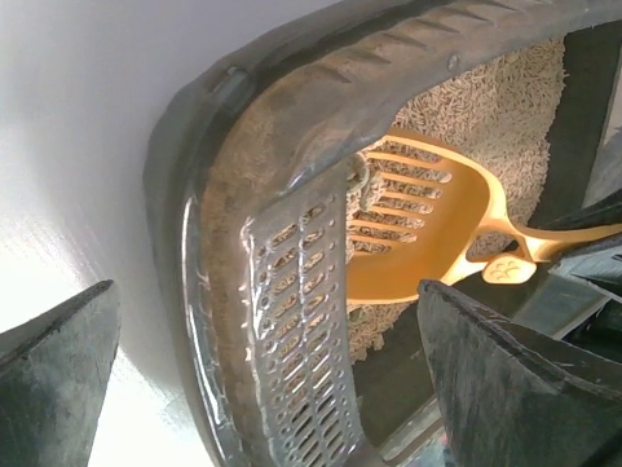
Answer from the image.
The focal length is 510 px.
left or right for the yellow scoop at [457, 202]
right
Advance the TCP 20 cm along its approach direction: would it remain short of the yellow scoop at [457, 202]? True or false?
false
